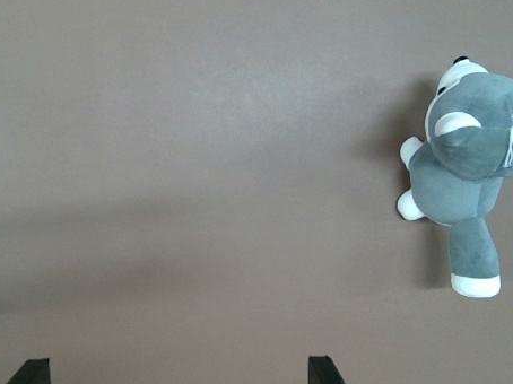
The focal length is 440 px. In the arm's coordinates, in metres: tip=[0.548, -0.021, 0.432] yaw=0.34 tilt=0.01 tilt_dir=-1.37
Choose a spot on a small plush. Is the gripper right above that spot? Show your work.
Small plush: pixel (489, 120)
Going straight down, the gripper lands at: (198, 209)
Gap right in the image ≈ 0.291 m
Gap up in the image ≈ 0.105 m
Image right, in the arm's axes = (cos(yaw), sin(yaw)) = (cos(0.34), sin(0.34)) = (0.943, 0.333)
Image up, in the arm's axes = (-sin(yaw), cos(yaw)) = (-0.333, 0.943)
Move = gap right × image right + gap up × image up = 0.291 × (0.943, 0.333) + 0.105 × (-0.333, 0.943) = (0.239, 0.196) m
Goal = tip + move = (0.548, -0.021) + (0.239, 0.196) = (0.787, 0.175) m
Distance to move = √(0.239² + 0.196²) = 0.309 m
Lined up (within 0.02 m)? 0.309 ≥ 0.02, so no
